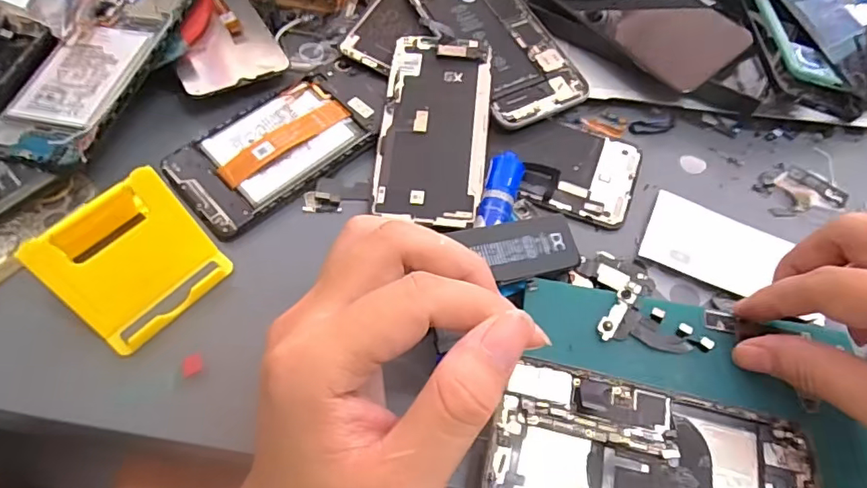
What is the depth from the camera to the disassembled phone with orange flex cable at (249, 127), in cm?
33.8
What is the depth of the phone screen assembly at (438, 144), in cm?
33.9
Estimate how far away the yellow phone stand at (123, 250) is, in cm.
27.6
